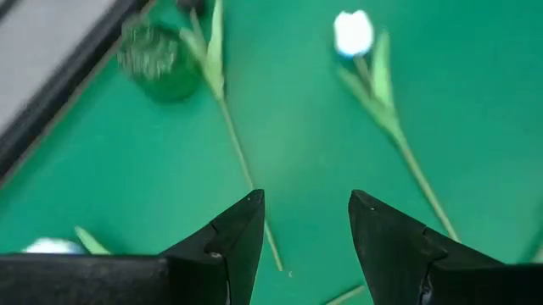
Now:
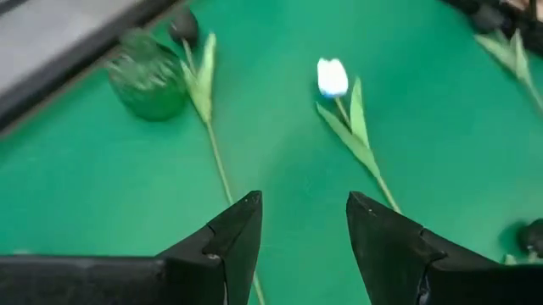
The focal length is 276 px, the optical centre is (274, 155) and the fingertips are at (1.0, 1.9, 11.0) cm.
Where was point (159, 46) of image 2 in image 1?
[160, 29]
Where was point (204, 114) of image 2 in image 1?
[216, 92]
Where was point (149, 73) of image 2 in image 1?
[156, 59]
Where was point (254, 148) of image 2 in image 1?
[269, 122]
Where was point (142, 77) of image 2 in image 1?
[148, 66]
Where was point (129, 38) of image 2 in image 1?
[126, 31]
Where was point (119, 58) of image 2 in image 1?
[126, 47]
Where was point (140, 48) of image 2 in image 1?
[137, 40]
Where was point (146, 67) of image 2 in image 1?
[151, 54]
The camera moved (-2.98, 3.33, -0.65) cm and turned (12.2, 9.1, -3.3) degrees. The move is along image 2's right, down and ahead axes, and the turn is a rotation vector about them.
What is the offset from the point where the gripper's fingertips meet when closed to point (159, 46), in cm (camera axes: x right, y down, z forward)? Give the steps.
In image 1: (160, 29)
Lens distortion: small
Without the rotation = (160, 29) rotated by (-12.2, -9.1, 3.3) degrees = (122, 80)
Parallax in x = 122 - 159 = -37 px
Pixels from centre = 122 - 274 = -152 px
Depth = (focal length × move right - pixels from centre × move ahead) / parallax = (276 × (-2.98) - (-152) × (-0.65)) / (-37) = (-822.48 - 98.8) / (-37) = -921.28 / (-37) = 24.9 cm
Right of the camera ≈ -10.5 cm
Down from the camera ≈ -10.0 cm
Offset = (right, down, depth) - fingertips = (-10.5, -10.0, 24.9) - (1.0, 1.9, 11.0) = (-11.5, -11.9, 13.9) cm
Between the fingers? no
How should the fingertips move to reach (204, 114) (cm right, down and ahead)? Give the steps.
In image 1: (216, 92)
Lens distortion: small
Without the rotation = (216, 92) rotated by (-12.2, -9.1, 3.3) degrees = (173, 146)
Parallax in y = 146 - 114 = 32 px
Pixels from centre = 146 - 155 = -9 px
Depth = (focal length × move down - pixels from centre × move ahead) / parallax = (276 × 3.33 - (-9) × (-0.65)) / 32 = (919.08 - 5.85) / 32 = 913.23 / 32 = 28.5 cm
Right of the camera = (x - centre x) × depth / focal length = (204 - 274) × 28.5 / 276 = -7.2 cm
Down from the camera = (y - centre y) × depth / focal length = (114 - 155) × 28.5 / 276 = -4.2 cm
Offset = (right, down, depth) - fingertips = (-7.2, -4.2, 28.5) - (1.0, 1.9, 11.0) = (-8.2, -6.1, 17.5) cm
Between the fingers? no
